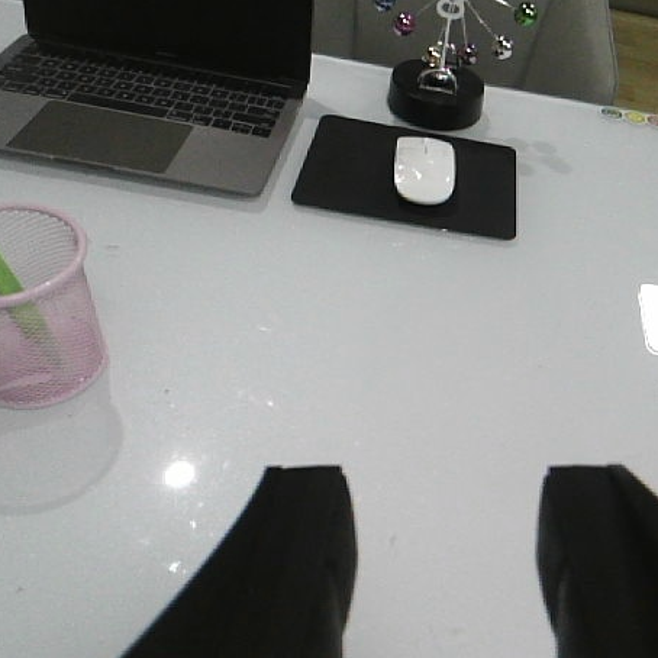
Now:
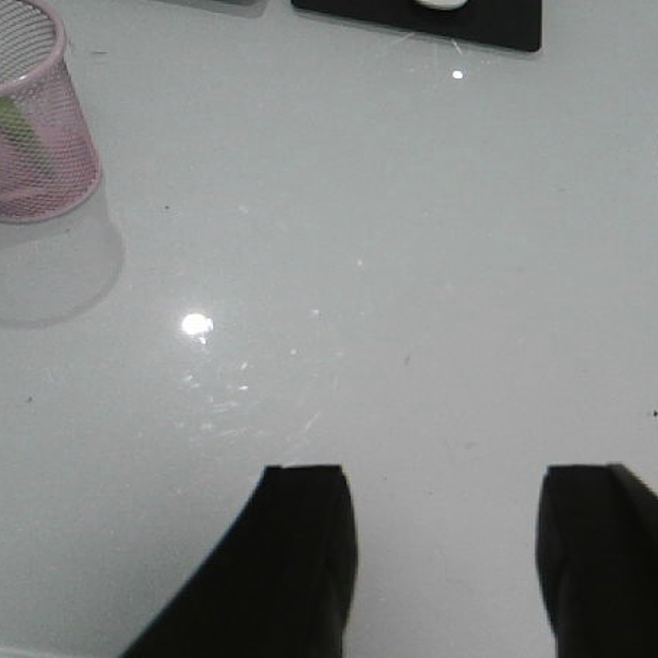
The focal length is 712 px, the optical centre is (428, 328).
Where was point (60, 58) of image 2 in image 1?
[80, 264]
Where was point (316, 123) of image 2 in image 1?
[310, 307]
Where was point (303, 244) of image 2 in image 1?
[294, 423]
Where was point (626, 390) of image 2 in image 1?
hidden
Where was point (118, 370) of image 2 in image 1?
[108, 556]
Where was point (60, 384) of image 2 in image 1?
[50, 572]
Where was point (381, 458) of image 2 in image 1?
[366, 646]
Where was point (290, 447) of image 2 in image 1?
hidden
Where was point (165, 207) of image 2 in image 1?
[165, 390]
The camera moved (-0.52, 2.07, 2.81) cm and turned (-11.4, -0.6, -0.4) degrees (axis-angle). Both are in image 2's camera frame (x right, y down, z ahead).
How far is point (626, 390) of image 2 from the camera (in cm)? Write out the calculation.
In image 1: hidden, so can't triangulate
Depth by eye ~ 43.0 cm
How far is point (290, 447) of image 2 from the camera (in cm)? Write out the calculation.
In image 1: hidden, so can't triangulate
Depth by eye ~ 38.1 cm
